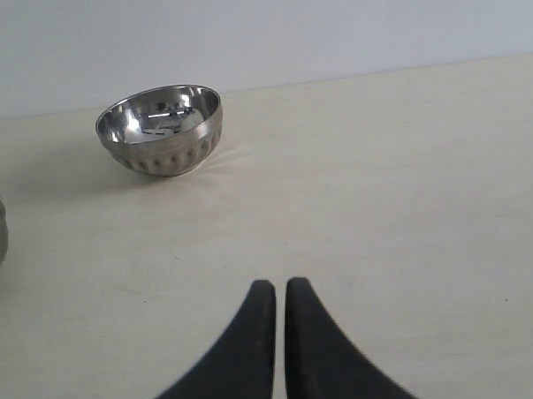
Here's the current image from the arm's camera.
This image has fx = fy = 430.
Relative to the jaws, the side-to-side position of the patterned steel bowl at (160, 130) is 0.135 m left.
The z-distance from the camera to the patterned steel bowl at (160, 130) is 0.506 m.
